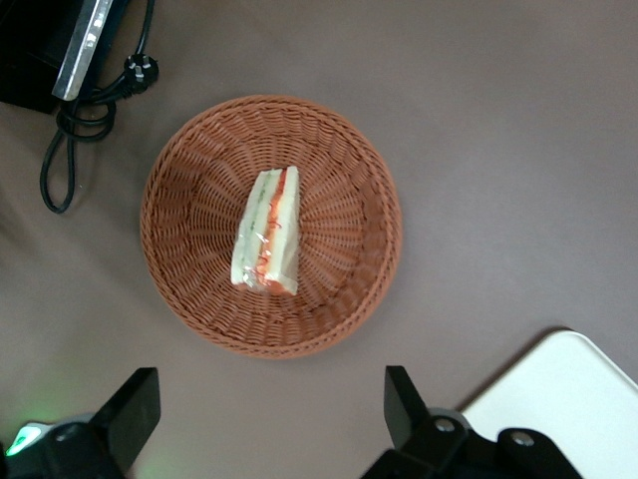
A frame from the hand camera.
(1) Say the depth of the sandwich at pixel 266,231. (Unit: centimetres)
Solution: The sandwich at pixel 266,231 sits about 38.1 cm away.
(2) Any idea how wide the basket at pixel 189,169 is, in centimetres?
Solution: Around 28.8 cm, I'd say.
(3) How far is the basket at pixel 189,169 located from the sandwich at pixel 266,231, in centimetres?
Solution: Best guess: 14.1 cm.
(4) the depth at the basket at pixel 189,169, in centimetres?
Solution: It's 44.9 cm away.
